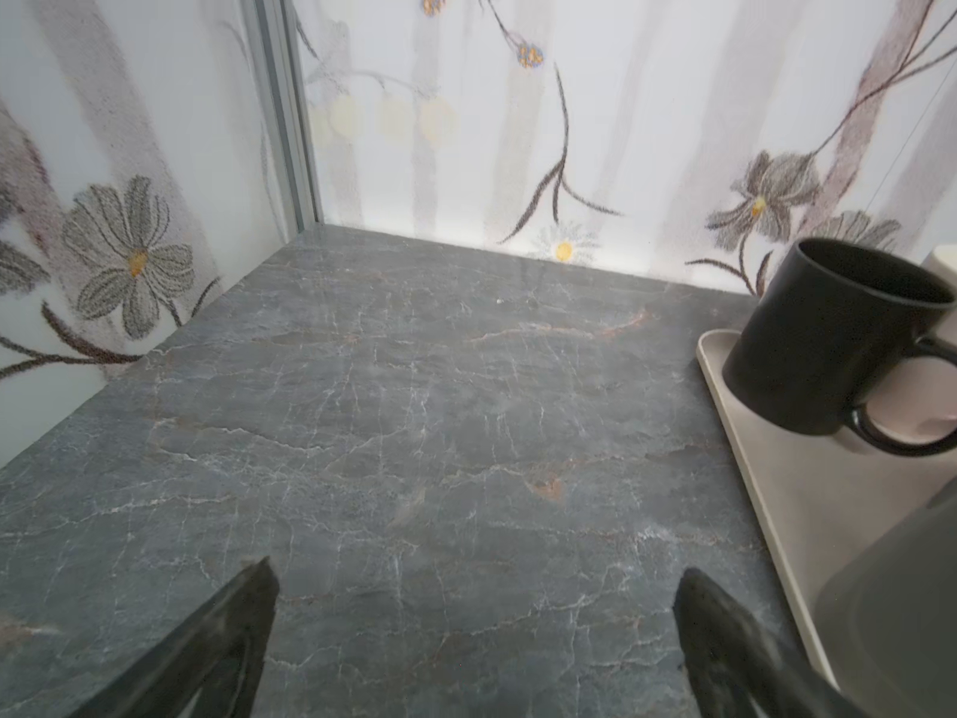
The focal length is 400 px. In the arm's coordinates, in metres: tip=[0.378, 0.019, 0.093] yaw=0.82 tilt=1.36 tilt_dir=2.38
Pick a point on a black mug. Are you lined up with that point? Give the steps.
Black mug: at (838, 335)
Spot straight below the gripper: (455, 702)
Offset right in the image ≈ 0.211 m
Offset up in the image ≈ 0.140 m
Image right, in the arm's axes = (cos(yaw), sin(yaw)) = (cos(0.82), sin(0.82)) = (0.682, 0.731)
Image up, in the arm's axes = (-sin(yaw), cos(yaw)) = (-0.731, 0.682)
Move = offset right × image right + offset up × image up = 0.211 × (0.682, 0.731) + 0.140 × (-0.731, 0.682) = (0.042, 0.250) m
Goal = tip + move = (0.378, 0.019) + (0.042, 0.250) = (0.420, 0.269) m
Distance to move = √(0.042² + 0.250²) = 0.254 m
Lined up (within 0.02 m)? 0.254 ≥ 0.02, so no
